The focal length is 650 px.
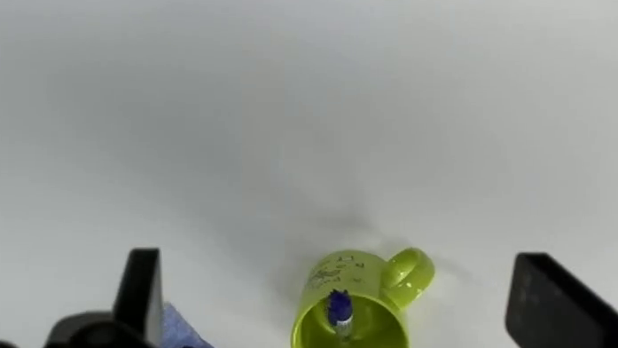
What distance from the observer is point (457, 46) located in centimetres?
52.4

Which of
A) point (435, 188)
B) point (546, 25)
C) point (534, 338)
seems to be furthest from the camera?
point (435, 188)

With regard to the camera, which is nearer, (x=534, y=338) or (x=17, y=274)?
(x=534, y=338)

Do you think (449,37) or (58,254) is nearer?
(449,37)

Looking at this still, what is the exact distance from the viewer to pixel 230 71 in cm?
54.5

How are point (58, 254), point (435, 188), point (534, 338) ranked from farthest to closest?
point (58, 254) > point (435, 188) > point (534, 338)

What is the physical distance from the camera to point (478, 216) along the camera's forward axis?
1.807 ft

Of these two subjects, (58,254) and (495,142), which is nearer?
(495,142)

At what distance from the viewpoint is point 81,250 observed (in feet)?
1.953

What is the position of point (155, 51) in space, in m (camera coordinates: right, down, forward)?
(-0.131, -0.105, 0.547)

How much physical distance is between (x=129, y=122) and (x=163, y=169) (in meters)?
0.051

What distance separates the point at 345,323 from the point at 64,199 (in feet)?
0.922

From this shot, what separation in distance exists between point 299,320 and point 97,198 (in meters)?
0.227

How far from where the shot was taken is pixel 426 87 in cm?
53.3

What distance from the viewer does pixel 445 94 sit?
532 mm

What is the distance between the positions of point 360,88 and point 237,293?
213 millimetres

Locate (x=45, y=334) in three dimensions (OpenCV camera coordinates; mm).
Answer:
(-264, 161, 619)

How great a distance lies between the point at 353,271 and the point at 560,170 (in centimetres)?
17.8

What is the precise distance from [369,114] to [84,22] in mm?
255

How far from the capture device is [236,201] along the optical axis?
569 mm

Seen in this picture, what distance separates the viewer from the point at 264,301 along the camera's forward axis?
587 mm

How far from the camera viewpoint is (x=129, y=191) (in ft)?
1.894

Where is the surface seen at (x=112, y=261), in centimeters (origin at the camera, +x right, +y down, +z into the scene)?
(-18.6, 8.3, 59.4)
